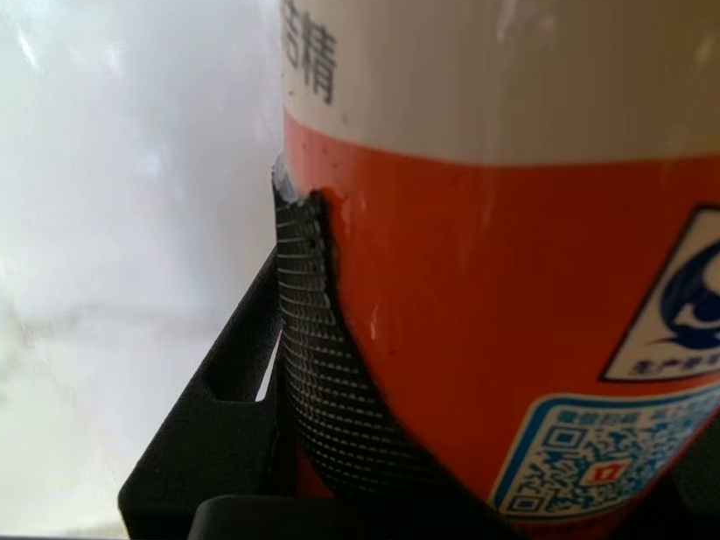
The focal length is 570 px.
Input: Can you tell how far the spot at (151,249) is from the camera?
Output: 390 mm
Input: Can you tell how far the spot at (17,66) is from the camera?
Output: 316 mm
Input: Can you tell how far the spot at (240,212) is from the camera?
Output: 379 mm
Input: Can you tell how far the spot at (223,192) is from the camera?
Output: 370 mm
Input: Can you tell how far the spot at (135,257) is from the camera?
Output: 392 mm
